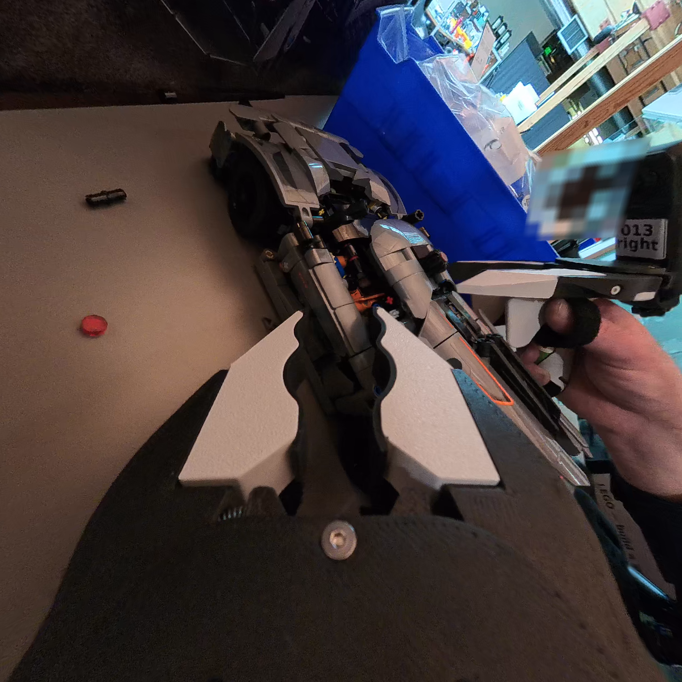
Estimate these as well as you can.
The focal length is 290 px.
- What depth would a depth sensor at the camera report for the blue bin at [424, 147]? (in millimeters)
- 240 mm.
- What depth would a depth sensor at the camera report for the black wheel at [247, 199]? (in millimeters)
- 165 mm.
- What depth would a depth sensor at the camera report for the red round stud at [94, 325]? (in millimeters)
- 114 mm.
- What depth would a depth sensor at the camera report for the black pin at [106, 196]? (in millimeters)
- 134 mm.
